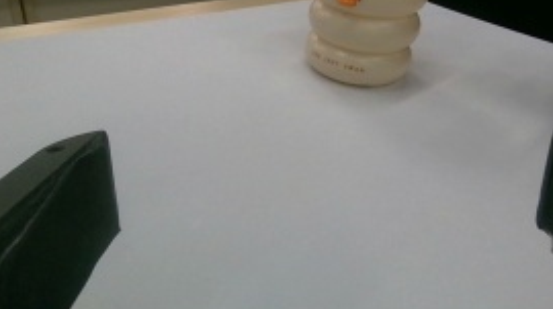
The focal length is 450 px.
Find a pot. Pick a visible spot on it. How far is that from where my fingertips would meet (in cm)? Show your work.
Where the fingertips would meet: pixel (320, 146), depth ~ 11.4 cm
Pot: pixel (365, 25), depth ~ 37.0 cm
Ahead = object depth - fingertip depth = 37.0 - 11.4 = 25.6 cm
Right of the fingertips ~ 5.9 cm
Down from the fingertips ~ -8.4 cm
Total distance = sqrt(ahead**2 + right**2 + down**2) = sqrt(25.6**2 + 5.9**2 + (-8.4)**2) = 27.6 cm
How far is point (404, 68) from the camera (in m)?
0.410
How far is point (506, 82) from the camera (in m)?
0.445
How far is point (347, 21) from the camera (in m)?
0.374
